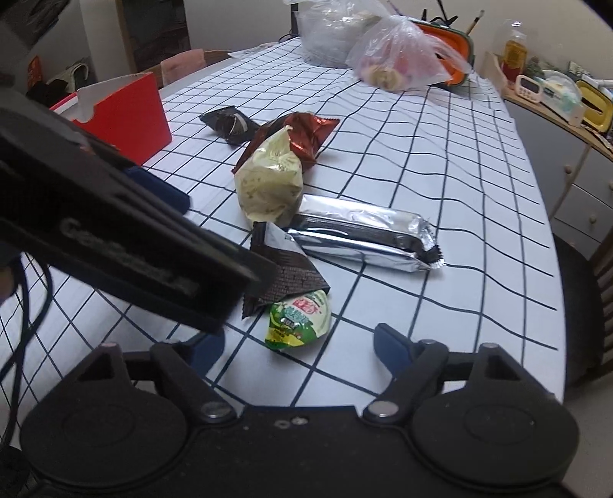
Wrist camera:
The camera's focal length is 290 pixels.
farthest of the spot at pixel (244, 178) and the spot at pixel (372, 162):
spot at pixel (372, 162)
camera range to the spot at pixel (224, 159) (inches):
11.9
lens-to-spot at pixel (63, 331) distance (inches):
6.7
